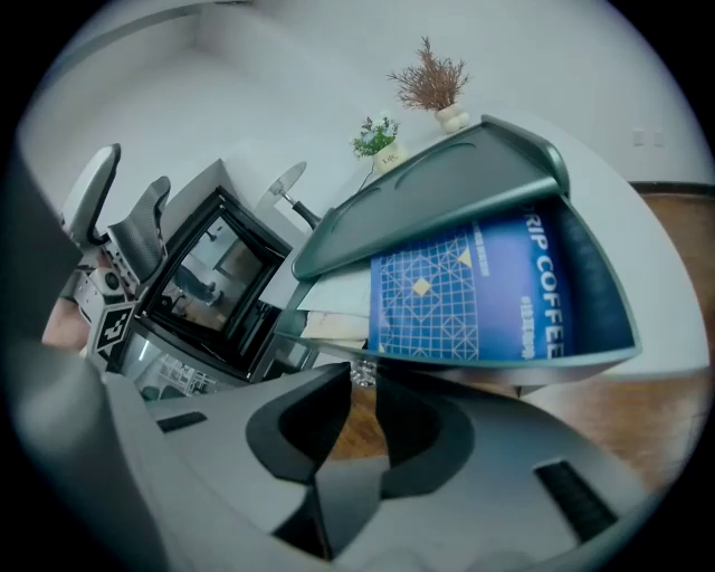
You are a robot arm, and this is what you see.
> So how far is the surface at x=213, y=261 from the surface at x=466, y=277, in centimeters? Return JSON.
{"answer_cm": 187.0}
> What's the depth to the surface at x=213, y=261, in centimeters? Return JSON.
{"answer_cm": 128.2}
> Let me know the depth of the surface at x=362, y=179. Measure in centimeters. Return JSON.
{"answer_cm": 71.3}
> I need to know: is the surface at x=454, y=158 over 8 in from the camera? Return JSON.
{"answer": false}
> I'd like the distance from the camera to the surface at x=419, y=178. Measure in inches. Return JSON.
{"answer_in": 5.1}
